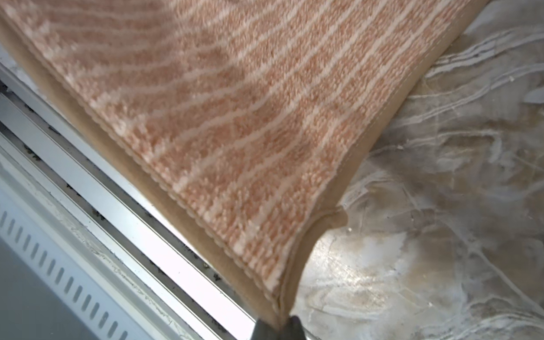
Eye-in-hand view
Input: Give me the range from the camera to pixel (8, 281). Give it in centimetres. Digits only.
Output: 27.8
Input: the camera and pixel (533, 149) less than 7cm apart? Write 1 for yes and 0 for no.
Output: 0
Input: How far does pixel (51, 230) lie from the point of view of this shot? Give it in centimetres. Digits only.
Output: 25.7
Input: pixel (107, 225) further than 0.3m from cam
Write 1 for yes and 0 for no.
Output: 0
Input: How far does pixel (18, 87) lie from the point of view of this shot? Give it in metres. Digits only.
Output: 0.258
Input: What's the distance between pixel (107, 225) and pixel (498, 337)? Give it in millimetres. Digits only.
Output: 281
